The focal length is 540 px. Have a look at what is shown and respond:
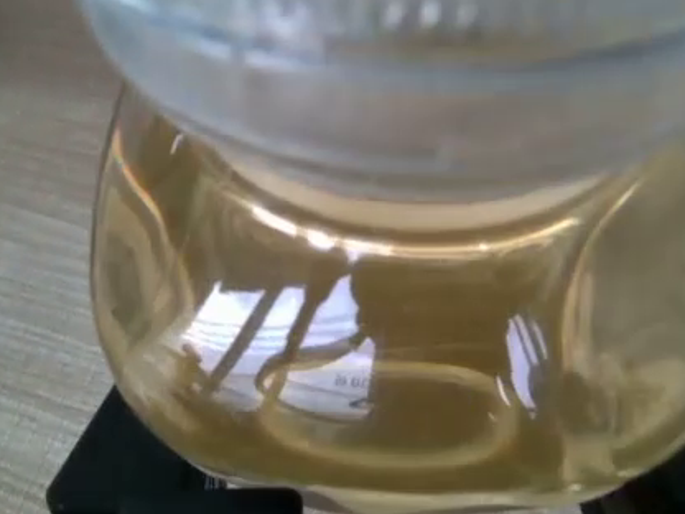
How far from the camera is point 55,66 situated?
0.281m

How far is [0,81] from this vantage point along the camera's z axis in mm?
279

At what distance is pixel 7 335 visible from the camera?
0.206 metres

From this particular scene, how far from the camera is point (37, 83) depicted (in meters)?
0.276

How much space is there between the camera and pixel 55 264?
0.722ft

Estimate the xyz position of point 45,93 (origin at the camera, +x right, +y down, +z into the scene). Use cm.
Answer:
(-15.2, -8.4, 27.2)

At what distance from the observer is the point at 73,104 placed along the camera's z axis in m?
0.266

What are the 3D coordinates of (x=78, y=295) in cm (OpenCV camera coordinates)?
(-10.5, 1.5, 21.2)

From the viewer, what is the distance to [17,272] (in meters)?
0.220

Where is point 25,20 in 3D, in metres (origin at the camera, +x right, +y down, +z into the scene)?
(-0.181, -0.135, 0.301)

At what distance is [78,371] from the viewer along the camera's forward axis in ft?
0.644

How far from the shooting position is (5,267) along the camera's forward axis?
22.2 cm
